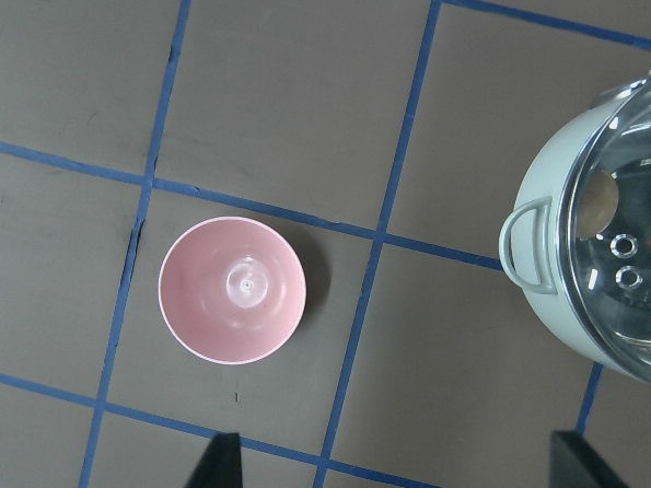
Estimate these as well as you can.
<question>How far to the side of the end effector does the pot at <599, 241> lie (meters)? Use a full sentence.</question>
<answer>Measured sideways from the fingers, the position of the pot at <599, 241> is 0.204 m right.</answer>
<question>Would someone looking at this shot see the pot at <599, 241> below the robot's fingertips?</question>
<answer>No.</answer>
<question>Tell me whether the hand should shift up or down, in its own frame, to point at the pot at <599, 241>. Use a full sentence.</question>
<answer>For pointing at the pot at <599, 241>, the required vertical shift in the gripper's frame is up.</answer>
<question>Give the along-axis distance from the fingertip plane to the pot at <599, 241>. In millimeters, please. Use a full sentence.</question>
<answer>The fingertips would come level with the pot at <599, 241> after a forward move of 291 mm.</answer>
